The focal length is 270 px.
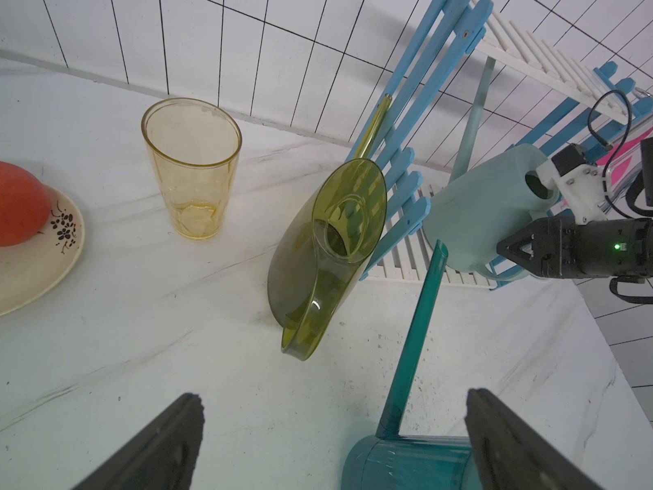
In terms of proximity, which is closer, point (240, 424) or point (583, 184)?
point (240, 424)

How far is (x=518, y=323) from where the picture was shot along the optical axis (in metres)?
0.51

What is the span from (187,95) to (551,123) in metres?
0.61

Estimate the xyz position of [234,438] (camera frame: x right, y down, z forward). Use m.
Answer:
(-0.092, 0.179, 0.268)

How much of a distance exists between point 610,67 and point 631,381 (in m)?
0.57

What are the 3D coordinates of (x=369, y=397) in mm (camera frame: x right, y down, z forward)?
(52, 176, 340)

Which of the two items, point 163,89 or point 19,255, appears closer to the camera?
point 19,255

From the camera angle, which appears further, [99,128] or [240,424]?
[99,128]

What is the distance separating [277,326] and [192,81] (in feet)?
1.29

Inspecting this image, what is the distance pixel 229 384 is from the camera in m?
0.29

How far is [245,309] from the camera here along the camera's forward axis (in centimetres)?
32.9

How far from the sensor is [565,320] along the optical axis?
57.3 centimetres

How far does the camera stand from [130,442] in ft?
0.23

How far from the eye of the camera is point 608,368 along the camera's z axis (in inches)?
21.98

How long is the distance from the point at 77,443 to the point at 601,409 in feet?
2.48

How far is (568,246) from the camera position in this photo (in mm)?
297

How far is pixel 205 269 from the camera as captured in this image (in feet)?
1.09
